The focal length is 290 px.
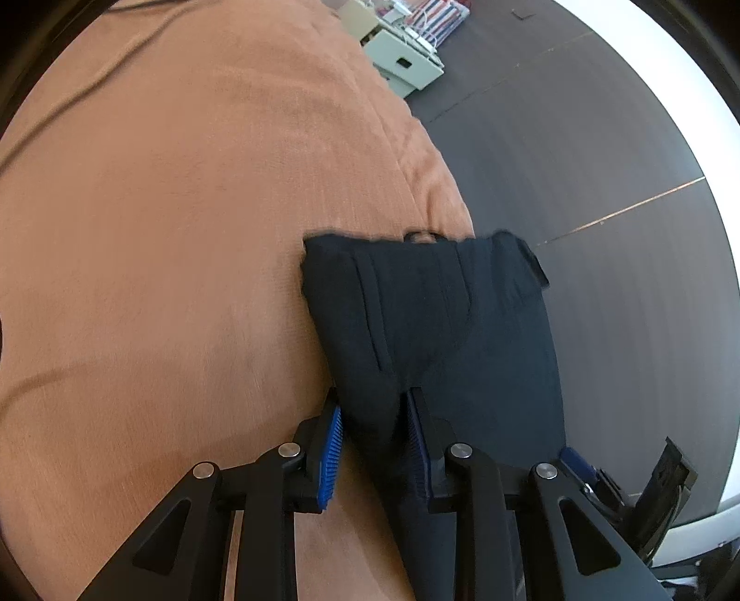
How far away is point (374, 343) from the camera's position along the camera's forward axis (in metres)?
0.122

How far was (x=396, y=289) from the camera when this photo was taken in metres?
0.140

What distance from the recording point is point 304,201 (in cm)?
14.7

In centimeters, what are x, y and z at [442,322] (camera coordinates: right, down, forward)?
(4.0, 1.2, 15.8)

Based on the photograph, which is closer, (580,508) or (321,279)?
(580,508)

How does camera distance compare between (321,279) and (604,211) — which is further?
(604,211)

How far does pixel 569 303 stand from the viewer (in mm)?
840

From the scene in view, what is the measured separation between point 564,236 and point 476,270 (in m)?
0.897

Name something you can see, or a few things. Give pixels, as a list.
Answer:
- orange bedspread (185, 231)

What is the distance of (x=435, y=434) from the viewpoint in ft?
0.278

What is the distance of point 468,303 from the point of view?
0.572 ft

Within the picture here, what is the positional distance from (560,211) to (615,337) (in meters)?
0.480

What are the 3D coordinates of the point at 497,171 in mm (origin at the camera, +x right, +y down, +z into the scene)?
(481, -503, 947)

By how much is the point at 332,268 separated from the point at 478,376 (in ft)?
0.366

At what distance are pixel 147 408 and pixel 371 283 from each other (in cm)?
10.7

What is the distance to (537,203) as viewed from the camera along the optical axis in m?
0.868

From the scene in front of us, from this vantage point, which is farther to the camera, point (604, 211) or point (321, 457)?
point (604, 211)

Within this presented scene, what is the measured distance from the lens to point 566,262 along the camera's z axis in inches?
32.61
